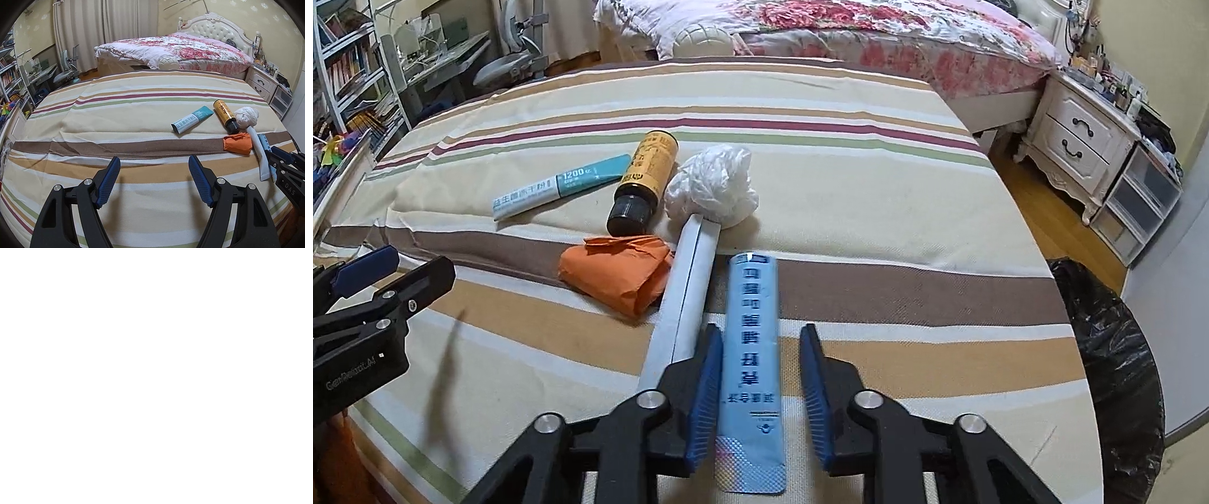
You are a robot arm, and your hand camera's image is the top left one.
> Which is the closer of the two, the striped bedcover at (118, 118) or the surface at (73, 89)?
the striped bedcover at (118, 118)
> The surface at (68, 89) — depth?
29.8 cm
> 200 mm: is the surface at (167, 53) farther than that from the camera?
yes
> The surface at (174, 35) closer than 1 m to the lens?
no
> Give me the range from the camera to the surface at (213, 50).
73.9 cm
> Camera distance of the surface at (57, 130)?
17.3 cm
